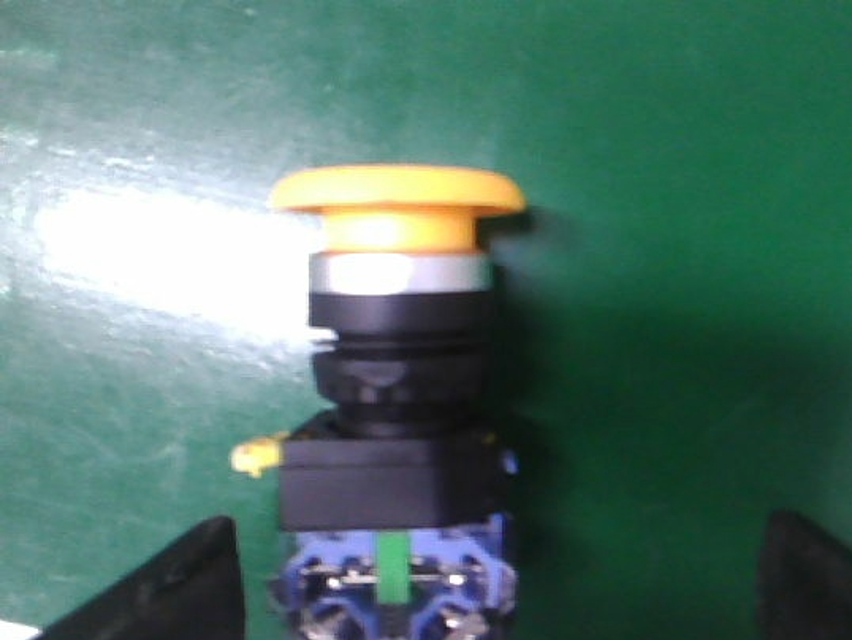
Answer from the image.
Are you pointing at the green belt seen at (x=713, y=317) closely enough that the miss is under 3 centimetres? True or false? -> false
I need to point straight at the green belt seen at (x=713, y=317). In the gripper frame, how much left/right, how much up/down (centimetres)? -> right 3.6 centimetres, up 2.8 centimetres
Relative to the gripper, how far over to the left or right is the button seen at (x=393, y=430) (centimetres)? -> left 1.8 centimetres
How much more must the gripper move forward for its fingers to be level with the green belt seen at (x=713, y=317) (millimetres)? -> 41 millimetres
